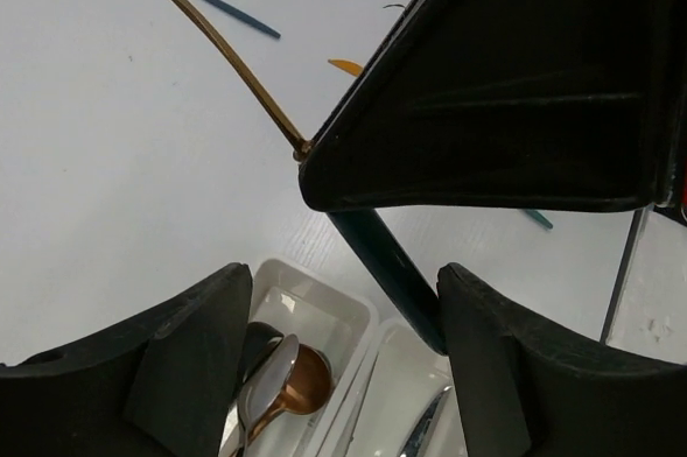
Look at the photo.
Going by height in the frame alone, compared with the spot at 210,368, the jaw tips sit higher.
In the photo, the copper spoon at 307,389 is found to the left of the gripper.
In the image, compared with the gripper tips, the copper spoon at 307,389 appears lower.
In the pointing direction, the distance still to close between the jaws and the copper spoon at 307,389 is 21 millimeters.
